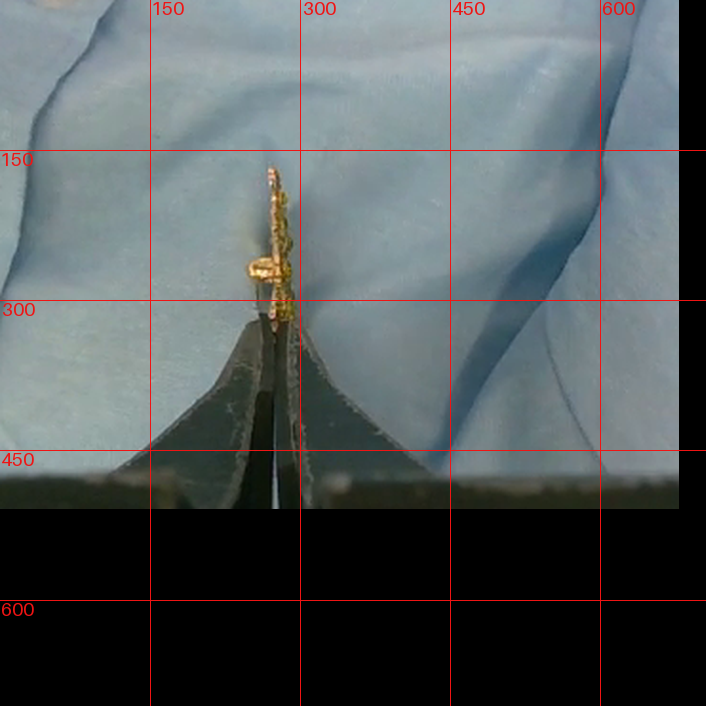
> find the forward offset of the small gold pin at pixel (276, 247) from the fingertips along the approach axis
2.6cm.
